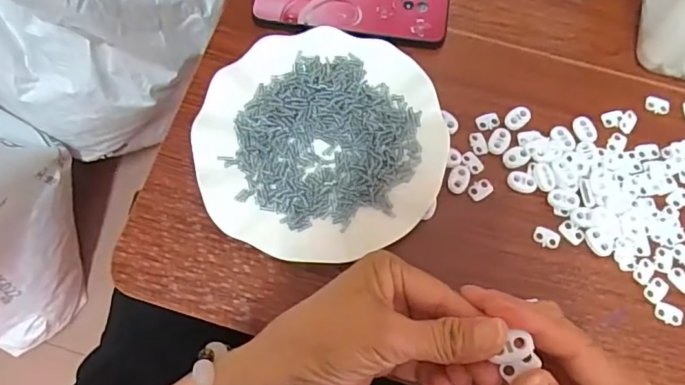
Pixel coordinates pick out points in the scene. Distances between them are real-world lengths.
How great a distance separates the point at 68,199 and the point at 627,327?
762mm

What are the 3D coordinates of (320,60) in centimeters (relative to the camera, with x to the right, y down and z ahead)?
(-1.7, -10.7, 40.7)

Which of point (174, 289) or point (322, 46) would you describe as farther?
point (322, 46)

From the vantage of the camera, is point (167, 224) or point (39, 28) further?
point (39, 28)

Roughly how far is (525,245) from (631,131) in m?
0.13

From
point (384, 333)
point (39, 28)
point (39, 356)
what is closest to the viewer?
point (384, 333)

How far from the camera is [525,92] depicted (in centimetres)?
42.0

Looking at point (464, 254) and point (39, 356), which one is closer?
point (464, 254)

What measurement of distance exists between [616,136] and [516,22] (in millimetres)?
130

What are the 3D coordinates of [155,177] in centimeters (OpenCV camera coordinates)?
(-14.5, -1.2, 39.2)

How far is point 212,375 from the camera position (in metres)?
0.24

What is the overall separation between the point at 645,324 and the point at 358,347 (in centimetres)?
24.9

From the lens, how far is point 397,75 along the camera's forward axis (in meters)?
0.40

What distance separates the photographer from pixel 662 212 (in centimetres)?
38.3

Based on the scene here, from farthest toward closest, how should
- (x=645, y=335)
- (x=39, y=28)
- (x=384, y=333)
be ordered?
(x=39, y=28)
(x=645, y=335)
(x=384, y=333)

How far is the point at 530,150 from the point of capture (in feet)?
1.29

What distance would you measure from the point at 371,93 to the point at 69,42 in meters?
0.47

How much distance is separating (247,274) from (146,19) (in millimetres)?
455

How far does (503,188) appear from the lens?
0.39 m

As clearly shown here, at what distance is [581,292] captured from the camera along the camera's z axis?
1.196ft

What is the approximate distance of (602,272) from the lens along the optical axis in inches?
14.60

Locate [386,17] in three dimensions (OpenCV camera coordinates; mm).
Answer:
(37, -148, 427)

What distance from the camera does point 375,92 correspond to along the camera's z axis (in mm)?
400
